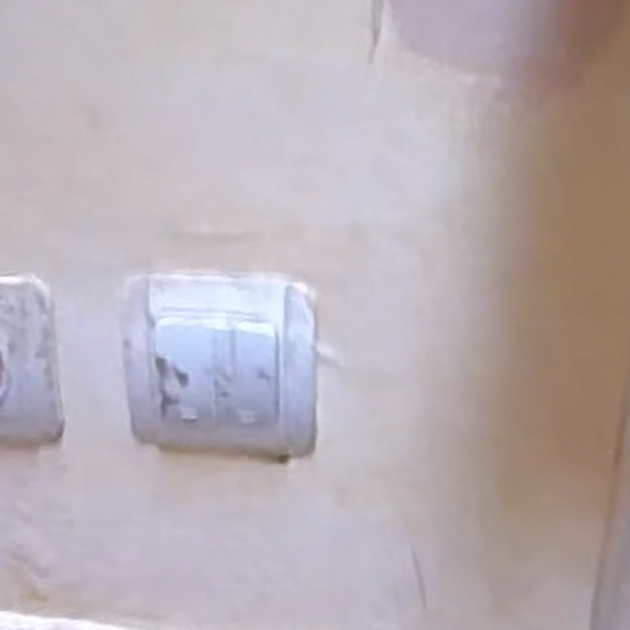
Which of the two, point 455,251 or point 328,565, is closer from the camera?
point 455,251

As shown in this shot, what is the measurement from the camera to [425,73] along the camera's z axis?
0.41 metres

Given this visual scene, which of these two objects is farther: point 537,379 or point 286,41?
point 537,379

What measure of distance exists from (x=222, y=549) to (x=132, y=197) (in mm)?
172

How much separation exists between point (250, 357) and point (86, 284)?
7.5cm

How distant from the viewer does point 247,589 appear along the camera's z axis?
52.7 cm

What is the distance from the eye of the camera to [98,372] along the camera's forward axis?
479mm

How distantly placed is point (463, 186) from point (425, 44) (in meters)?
0.06

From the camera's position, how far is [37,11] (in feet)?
1.34

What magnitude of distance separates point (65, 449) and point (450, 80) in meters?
0.23

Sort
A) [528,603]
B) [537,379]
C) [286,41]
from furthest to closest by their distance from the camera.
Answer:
[528,603], [537,379], [286,41]

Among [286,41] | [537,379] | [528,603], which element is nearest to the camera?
[286,41]

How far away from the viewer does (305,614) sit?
52.7 cm

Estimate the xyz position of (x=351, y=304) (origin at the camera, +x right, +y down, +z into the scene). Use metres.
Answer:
(0.014, -0.005, 0.453)

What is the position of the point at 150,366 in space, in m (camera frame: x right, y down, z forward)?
(-0.068, 0.021, 0.465)

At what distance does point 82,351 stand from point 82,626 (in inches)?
5.80

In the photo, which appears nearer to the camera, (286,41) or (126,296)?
(286,41)

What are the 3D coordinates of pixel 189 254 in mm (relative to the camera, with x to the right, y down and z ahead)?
(-51, -24, 452)

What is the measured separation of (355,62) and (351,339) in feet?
0.38

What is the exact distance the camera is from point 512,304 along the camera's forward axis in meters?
0.45

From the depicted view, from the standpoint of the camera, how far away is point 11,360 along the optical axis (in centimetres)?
47.2

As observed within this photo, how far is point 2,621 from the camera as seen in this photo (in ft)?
1.78

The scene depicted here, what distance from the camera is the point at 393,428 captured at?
18.83 inches
